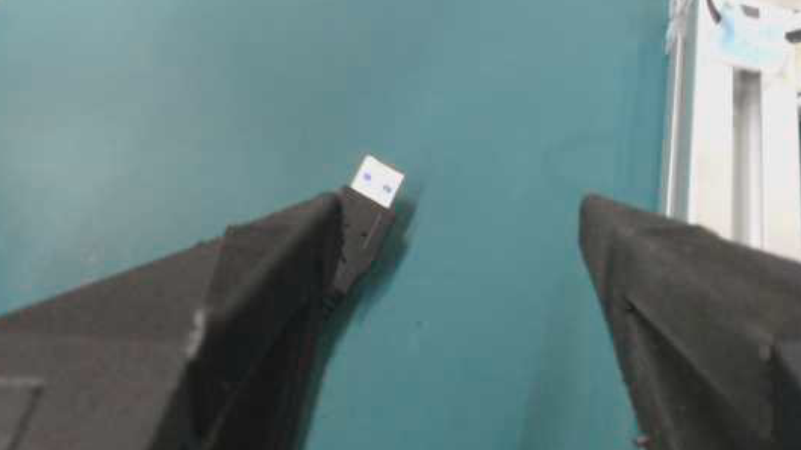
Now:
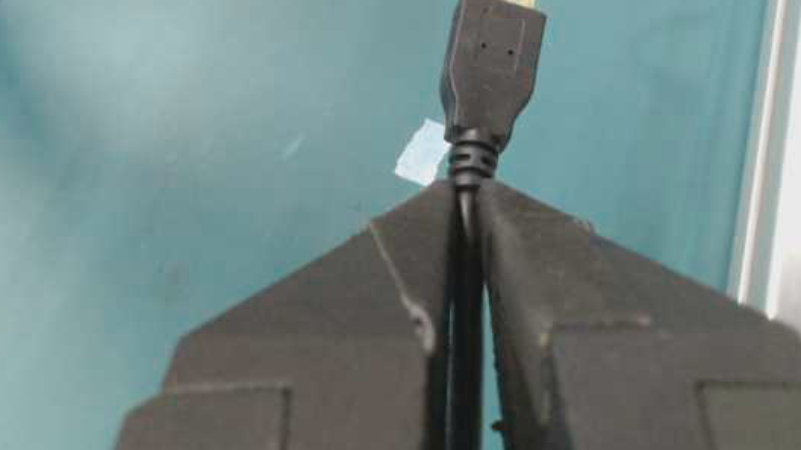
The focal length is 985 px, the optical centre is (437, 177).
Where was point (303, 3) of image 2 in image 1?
[234, 120]
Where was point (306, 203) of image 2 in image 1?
hidden
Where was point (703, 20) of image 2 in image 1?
[607, 139]
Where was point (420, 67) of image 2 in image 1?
[345, 176]
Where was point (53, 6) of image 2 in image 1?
out of view
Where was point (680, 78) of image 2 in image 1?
[589, 187]
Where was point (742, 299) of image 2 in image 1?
hidden
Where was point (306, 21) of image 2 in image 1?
[237, 136]
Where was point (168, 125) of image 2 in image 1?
[98, 223]
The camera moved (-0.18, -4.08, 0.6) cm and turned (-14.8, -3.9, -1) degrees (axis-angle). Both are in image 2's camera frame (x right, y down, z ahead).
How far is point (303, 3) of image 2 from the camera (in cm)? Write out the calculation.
In image 1: (234, 120)
Lens distortion: small
Corrected for the turn = (234, 120) rotated by (14.8, 3.9, 1) degrees = (298, -146)
Parallax in y = -146 - 3 = -149 px
Pixels from centre = -146 - 177 = -323 px
Depth = (focal length × move down - pixels from centre × move ahead) / parallax = (985 × (-4.08) - (-323) × 0.6) / (-149) = (-4018.8 - (-193.8)) / (-149) = -3825 / (-149) = 25.7 cm
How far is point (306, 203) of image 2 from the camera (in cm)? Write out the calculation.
In image 1: hidden, so can't triangulate
Estimated depth ≈ 23.6 cm
